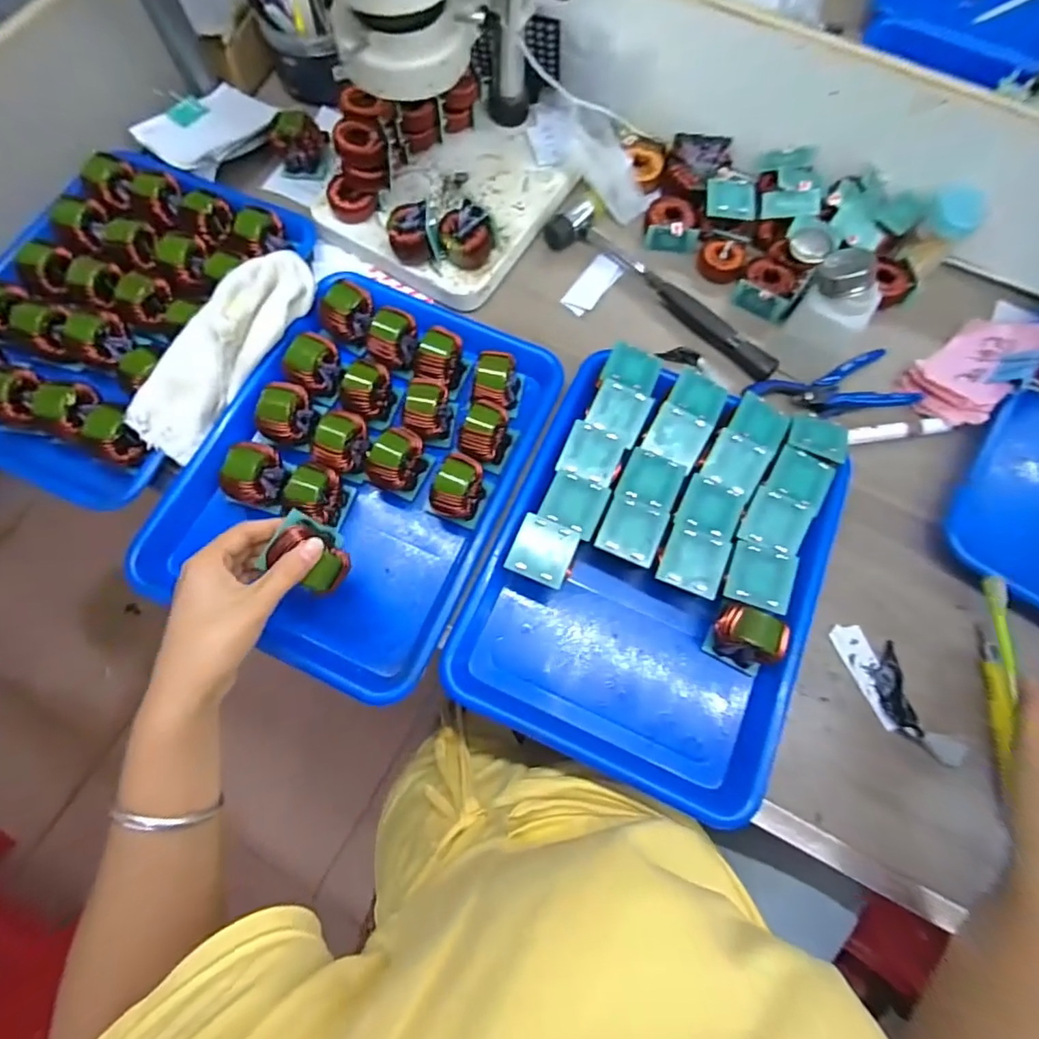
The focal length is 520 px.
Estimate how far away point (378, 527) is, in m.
0.408
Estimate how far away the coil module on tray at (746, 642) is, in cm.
39.7
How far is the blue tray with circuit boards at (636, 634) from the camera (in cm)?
40.9
